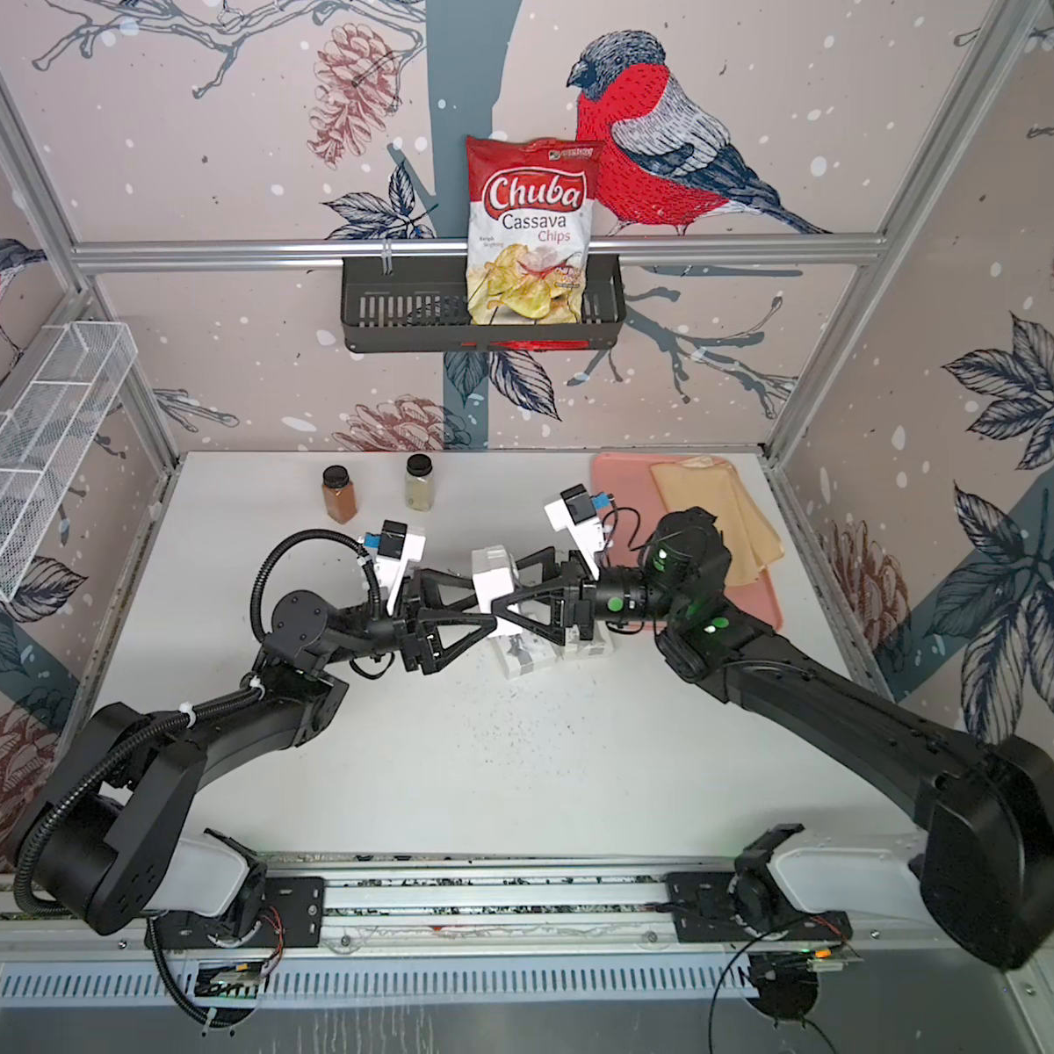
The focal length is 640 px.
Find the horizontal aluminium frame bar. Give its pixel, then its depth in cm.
(87, 252), 93.7 cm
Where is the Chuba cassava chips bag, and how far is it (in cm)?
(530, 200), 84.0 cm
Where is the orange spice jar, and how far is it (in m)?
(342, 500), 1.095 m
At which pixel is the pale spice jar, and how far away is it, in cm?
(419, 480), 108.7 cm
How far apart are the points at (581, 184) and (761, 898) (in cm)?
86.3
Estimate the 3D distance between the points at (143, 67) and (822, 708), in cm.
100.9
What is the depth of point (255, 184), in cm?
89.7
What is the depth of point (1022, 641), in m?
0.739
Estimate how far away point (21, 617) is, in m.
0.861
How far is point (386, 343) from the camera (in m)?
0.927
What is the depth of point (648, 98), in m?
0.826
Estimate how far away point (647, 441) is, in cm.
126.7
